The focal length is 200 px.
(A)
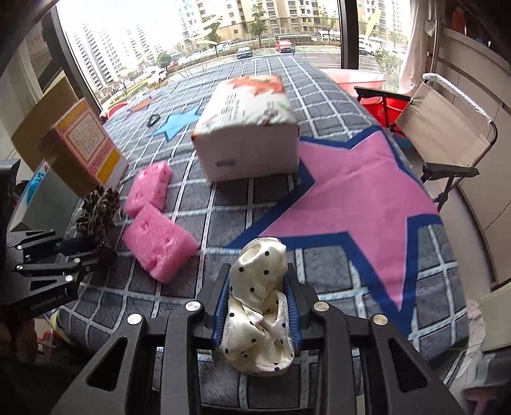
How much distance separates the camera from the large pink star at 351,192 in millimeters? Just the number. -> 161
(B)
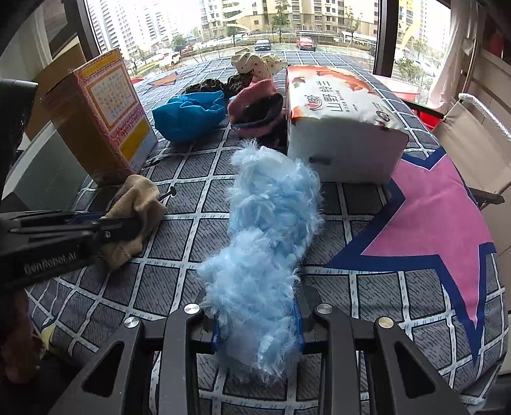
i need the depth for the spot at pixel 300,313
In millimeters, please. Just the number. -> 74
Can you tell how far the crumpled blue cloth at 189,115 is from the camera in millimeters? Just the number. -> 200
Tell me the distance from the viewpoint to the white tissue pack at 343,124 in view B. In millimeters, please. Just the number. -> 122
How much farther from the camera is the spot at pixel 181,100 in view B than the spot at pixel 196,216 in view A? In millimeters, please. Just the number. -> 30
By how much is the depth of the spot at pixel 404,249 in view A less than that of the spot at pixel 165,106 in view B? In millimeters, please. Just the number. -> 73
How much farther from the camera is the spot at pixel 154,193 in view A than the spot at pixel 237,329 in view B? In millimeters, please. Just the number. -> 113
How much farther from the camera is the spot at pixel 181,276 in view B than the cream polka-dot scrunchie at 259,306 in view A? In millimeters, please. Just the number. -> 38
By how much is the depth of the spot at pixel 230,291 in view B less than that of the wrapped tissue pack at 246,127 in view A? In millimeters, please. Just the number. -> 73
